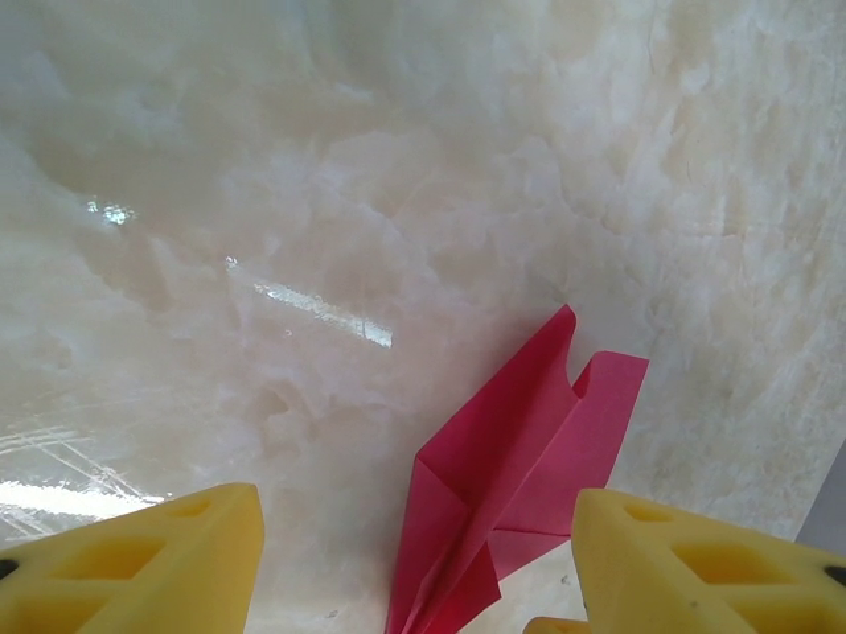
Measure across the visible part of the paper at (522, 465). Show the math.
Real size ~ 18.6 cm
Opposite edges: (391, 597), (631, 357)
Size in the image = sqrt((631 - 391)**2 + (597 - 357)**2) = 339 px
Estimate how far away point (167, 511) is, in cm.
7.8
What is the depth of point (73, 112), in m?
0.13
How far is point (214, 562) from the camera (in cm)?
7.3
